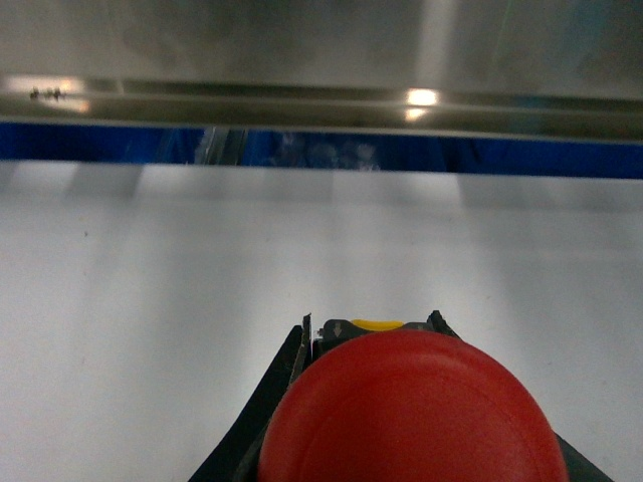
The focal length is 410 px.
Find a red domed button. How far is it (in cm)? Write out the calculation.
Pixel: (412, 412)
Edge pixels: (278, 405), (538, 405)
Size in pixels = 538 - 278 = 260 px
Physical size ≈ 4.0 cm
Depth = focal length · physical size / size in pixels = 410 · 4.0 / 260 = 6.3 cm
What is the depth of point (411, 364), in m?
0.063
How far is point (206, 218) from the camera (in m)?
0.311
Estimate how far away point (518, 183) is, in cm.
34.3
